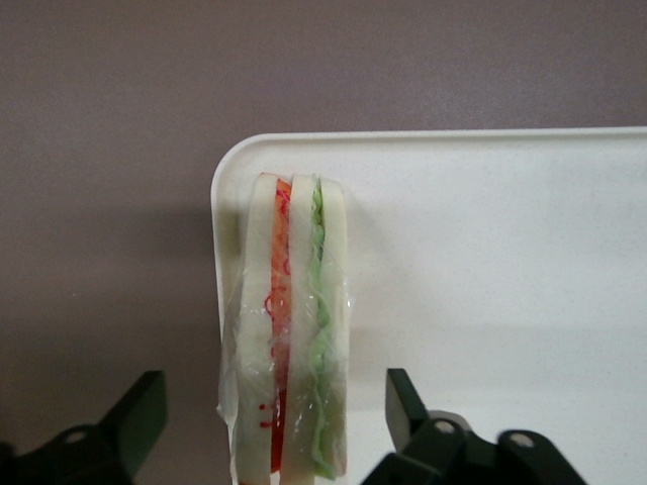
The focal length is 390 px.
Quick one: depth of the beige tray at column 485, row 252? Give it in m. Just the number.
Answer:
0.227
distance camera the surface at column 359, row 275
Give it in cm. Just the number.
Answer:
23.5
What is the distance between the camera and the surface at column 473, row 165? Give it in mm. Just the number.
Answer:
220
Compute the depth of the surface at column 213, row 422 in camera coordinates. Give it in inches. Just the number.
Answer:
10.3
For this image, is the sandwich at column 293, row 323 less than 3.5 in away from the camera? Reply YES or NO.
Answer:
NO
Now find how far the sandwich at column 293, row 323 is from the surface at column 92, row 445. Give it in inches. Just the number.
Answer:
3.6
